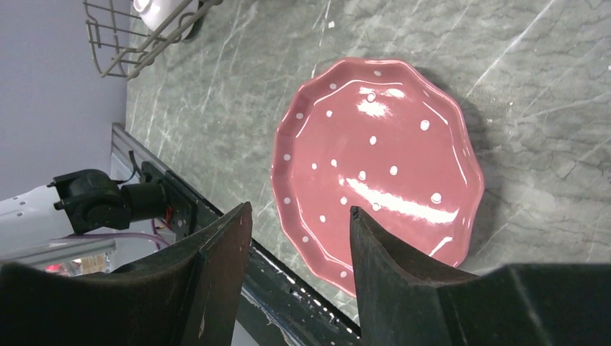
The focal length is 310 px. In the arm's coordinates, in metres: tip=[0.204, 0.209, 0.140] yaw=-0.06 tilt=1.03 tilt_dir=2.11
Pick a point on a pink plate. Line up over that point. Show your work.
Pink plate: pixel (374, 151)
Going straight down, the gripper lands at: (412, 187)
Error right in the image ≈ -0.034 m
Error up in the image ≈ 0.027 m
Image right, in the arm's axes = (cos(yaw), sin(yaw)) = (cos(-0.06), sin(-0.06)) = (0.998, -0.060)
Image up, in the arm's axes = (-sin(yaw), cos(yaw)) = (0.060, 0.998)
Move = error right × image right + error up × image up = -0.034 × (0.998, -0.060) + 0.027 × (0.060, 0.998) = (-0.032, 0.029) m
New position = tip + move = (0.204, 0.209) + (-0.032, 0.029) = (0.172, 0.238) m
Distance to move = √((-0.032)² + 0.029²) = 0.043 m
Lined up before moving (within 0.02 m)? 0.043 ≥ 0.02, so no
